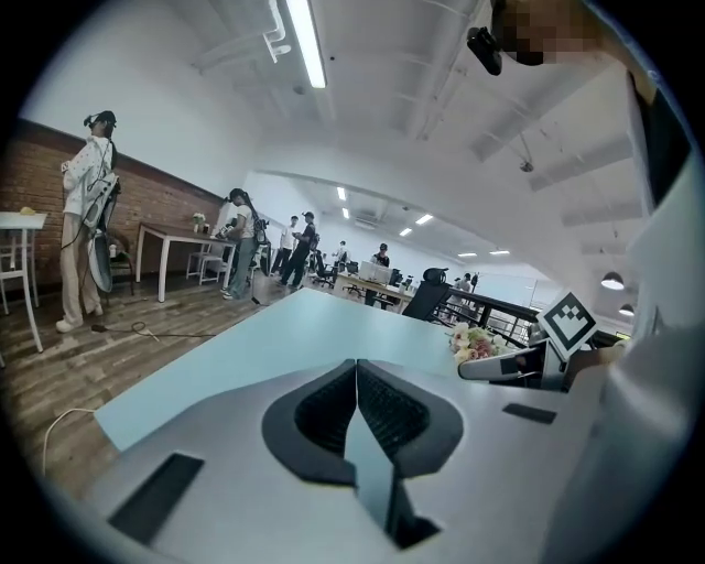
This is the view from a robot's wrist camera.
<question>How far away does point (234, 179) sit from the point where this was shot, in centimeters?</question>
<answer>About 229.1 centimeters.</answer>
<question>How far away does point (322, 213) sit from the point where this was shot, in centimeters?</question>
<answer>About 508.4 centimeters.</answer>
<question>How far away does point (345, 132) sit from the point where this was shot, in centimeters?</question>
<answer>About 235.6 centimeters.</answer>
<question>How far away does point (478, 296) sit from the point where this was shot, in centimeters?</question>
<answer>About 127.6 centimeters.</answer>
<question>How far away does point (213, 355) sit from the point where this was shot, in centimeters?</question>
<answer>About 19.4 centimeters.</answer>
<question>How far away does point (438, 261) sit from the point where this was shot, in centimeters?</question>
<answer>About 474.1 centimeters.</answer>
